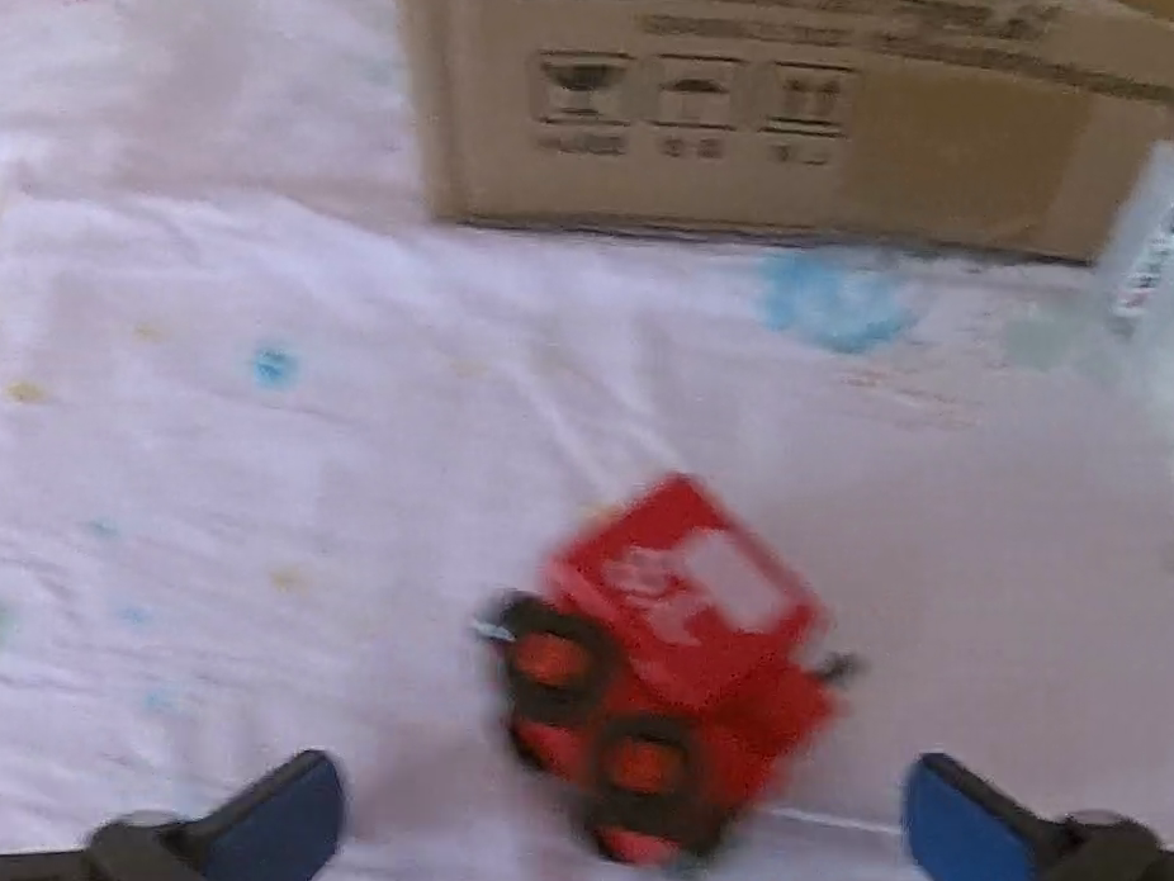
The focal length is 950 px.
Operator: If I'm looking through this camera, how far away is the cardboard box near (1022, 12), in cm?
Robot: 15.9 cm
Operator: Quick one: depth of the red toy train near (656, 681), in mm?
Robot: 136 mm
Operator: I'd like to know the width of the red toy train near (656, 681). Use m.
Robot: 0.048 m
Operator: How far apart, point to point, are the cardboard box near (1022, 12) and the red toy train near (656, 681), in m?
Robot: 0.152 m
